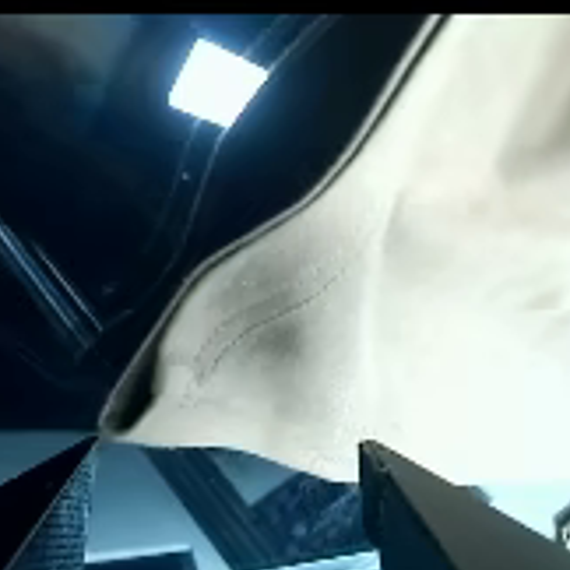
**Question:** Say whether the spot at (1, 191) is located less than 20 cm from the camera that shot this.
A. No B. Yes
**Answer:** B

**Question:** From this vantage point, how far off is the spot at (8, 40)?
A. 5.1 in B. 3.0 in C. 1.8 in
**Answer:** A

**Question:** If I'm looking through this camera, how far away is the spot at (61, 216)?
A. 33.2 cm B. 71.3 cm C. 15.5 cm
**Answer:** C

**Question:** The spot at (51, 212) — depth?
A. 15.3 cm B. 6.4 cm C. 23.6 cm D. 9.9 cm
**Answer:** A

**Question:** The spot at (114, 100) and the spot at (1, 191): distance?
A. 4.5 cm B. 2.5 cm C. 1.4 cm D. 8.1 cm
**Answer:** B

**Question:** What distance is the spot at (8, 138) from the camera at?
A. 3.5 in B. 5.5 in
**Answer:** B

